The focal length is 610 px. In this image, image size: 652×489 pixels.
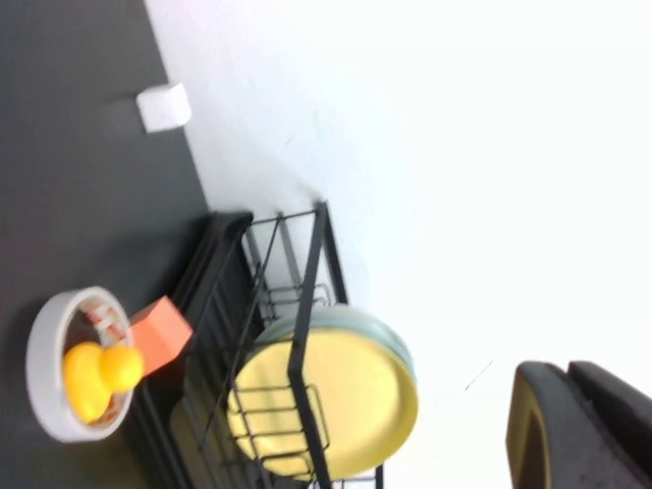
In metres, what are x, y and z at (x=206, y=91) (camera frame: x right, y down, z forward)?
(-0.123, -0.171, 0.653)

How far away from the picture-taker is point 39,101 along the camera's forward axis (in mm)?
395

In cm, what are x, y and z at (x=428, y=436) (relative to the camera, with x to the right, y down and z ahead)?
(14.7, 25.5, 85.7)

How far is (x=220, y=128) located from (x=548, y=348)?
478mm

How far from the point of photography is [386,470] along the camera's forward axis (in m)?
0.874

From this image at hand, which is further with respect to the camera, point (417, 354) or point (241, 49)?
point (417, 354)

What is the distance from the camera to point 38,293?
36.5 centimetres

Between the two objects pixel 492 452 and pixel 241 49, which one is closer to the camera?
pixel 241 49

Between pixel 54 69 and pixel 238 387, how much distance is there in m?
0.332

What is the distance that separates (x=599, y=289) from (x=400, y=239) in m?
0.241

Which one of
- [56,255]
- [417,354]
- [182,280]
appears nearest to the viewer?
[56,255]

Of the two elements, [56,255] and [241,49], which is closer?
[56,255]

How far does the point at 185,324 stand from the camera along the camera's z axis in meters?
0.471

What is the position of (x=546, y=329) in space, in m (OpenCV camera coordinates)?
(0.274, 0.094, 0.757)

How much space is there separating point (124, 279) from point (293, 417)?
25.3 centimetres

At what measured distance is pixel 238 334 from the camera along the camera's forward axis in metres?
0.660

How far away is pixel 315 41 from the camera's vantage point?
2.066 ft

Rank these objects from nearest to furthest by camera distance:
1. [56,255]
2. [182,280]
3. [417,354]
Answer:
[56,255] < [182,280] < [417,354]

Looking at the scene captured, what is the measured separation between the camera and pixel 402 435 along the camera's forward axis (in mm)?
635

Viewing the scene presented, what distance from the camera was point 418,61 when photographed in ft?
2.079

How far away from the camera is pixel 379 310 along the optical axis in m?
0.763

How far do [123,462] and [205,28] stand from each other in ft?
1.384

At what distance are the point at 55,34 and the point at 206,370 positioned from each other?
310 millimetres
